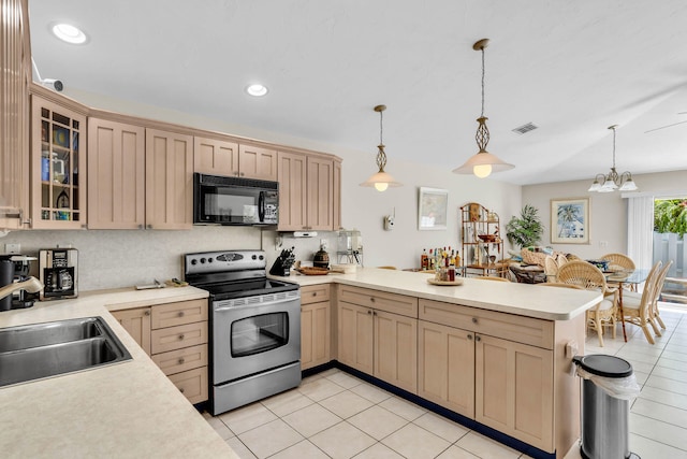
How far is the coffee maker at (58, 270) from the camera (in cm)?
235.2
